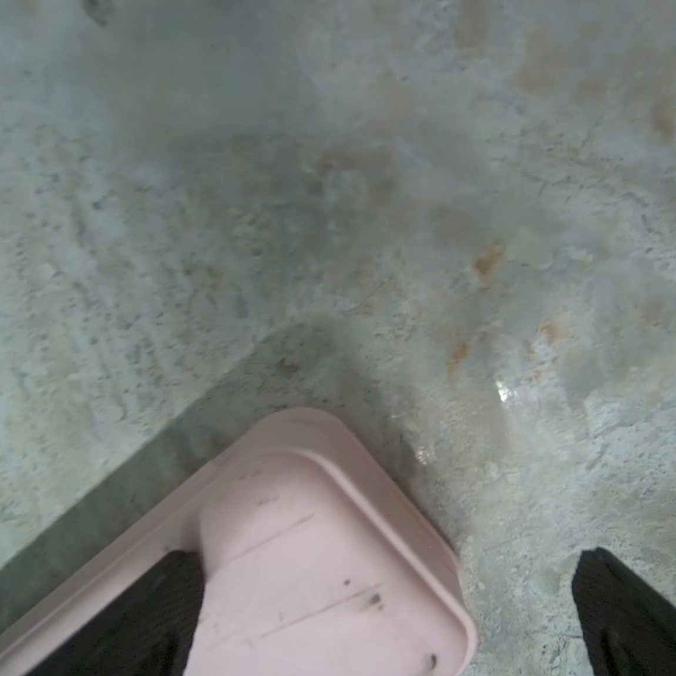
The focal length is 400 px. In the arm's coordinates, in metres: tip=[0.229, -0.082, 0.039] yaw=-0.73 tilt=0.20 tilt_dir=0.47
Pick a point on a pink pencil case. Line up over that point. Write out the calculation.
Pink pencil case: pixel (333, 617)
Spot straight below the gripper: (375, 558)
Error right in the image ≈ -0.011 m
Error up in the image ≈ -0.016 m
Image right, in the arm's axes = (cos(yaw), sin(yaw)) = (cos(-0.73), sin(-0.73)) = (0.745, -0.667)
Image up, in the arm's axes = (-sin(yaw), cos(yaw)) = (0.667, 0.745)
Move = error right × image right + error up × image up = -0.011 × (0.745, -0.667) + (-0.016) × (0.667, 0.745) = (-0.019, -0.005) m
New position = tip + move = (0.229, -0.082) + (-0.019, -0.005) = (0.210, -0.087) m
Distance to move = √((-0.019)² + (-0.005)²) = 0.01965 m
Lined up before moving (within 0.02 m)? 0.01965 < 0.02, so yes
